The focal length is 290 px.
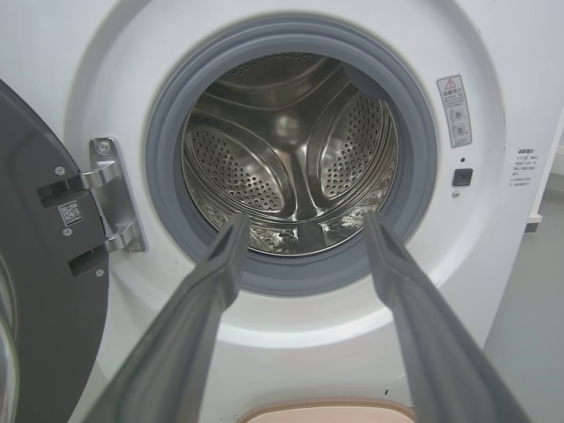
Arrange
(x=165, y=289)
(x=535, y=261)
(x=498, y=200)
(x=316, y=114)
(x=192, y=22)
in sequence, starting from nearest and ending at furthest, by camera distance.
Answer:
(x=192, y=22)
(x=498, y=200)
(x=165, y=289)
(x=316, y=114)
(x=535, y=261)

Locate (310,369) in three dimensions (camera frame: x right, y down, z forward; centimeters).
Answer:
(4.6, 25.6, 47.0)

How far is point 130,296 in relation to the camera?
396 millimetres

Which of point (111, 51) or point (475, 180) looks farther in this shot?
point (475, 180)

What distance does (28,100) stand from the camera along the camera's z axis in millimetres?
290

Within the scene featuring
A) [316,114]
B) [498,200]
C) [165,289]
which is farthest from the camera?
[316,114]

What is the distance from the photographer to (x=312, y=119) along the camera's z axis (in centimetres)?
69.5

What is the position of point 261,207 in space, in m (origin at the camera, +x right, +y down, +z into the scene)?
(-0.054, -0.012, 0.806)

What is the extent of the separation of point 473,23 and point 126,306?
1.697 feet

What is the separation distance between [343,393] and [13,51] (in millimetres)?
628

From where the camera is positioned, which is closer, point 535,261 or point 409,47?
point 409,47

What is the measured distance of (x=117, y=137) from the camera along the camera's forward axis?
12.85 inches

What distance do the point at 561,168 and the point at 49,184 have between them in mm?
2146

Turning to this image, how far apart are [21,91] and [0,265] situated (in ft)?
0.534

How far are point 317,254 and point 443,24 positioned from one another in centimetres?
35.1

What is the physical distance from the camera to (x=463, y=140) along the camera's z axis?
322mm

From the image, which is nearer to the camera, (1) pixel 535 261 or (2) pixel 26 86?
(2) pixel 26 86

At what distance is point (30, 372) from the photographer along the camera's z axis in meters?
0.279

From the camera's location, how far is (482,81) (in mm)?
285

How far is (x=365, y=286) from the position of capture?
0.420 m

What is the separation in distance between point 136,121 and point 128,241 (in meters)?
0.139

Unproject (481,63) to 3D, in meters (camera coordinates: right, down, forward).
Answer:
(0.208, -0.155, 0.275)

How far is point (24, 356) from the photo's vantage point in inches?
10.78
